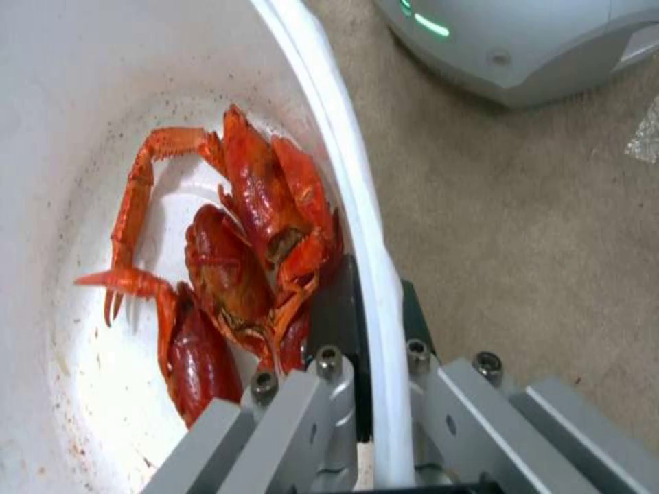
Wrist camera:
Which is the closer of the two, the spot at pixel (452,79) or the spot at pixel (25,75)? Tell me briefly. The spot at pixel (25,75) is closer.
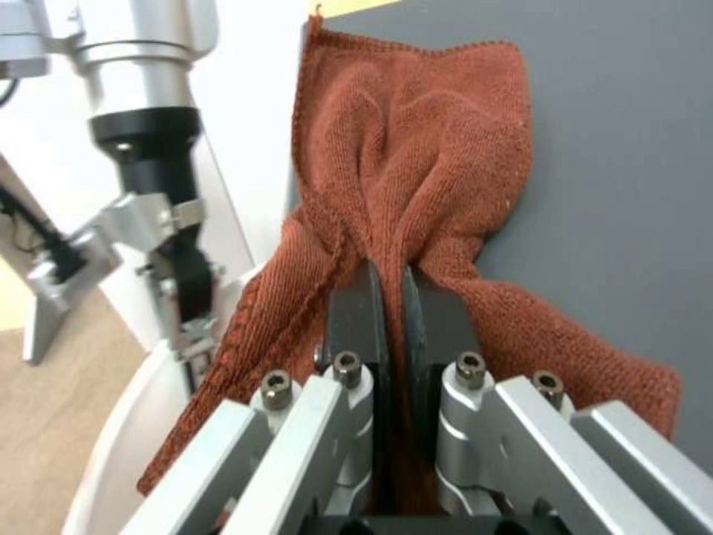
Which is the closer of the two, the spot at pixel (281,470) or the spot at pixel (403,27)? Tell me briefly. The spot at pixel (281,470) is closer.
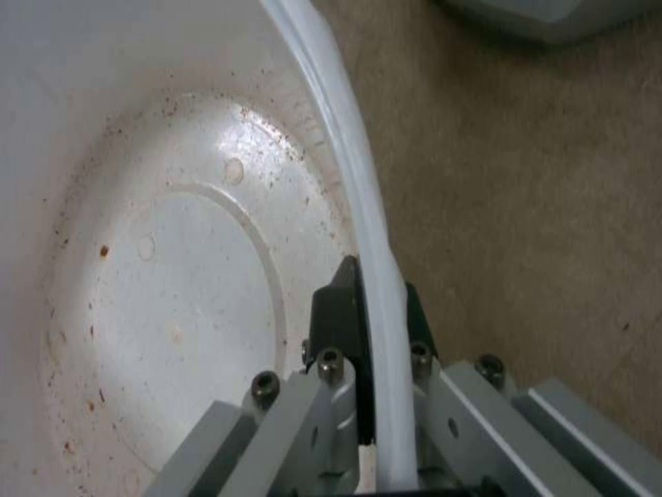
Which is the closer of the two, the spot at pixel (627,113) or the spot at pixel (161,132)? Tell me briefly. The spot at pixel (161,132) is closer.
